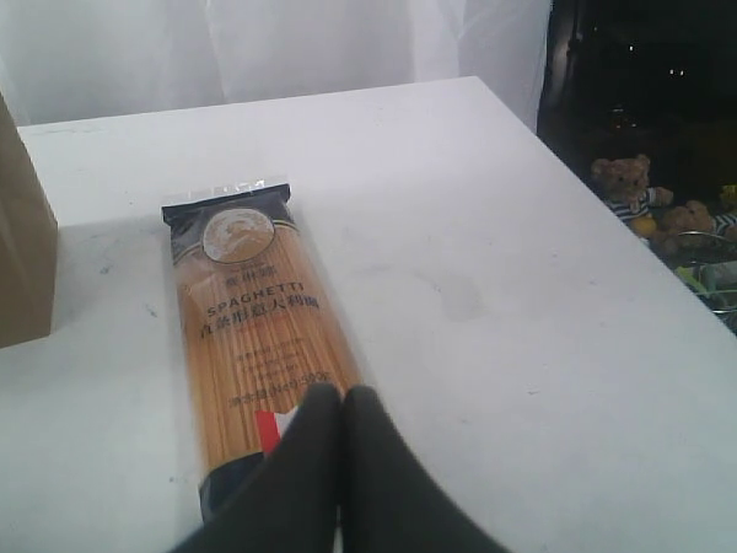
Work out how far left or right the spaghetti packet is from the claw. 0.041 m left.
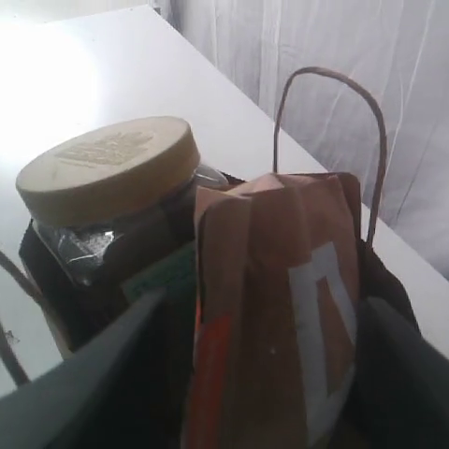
Work out how far left or right the jar lid is from the claw. 0.072 m left.
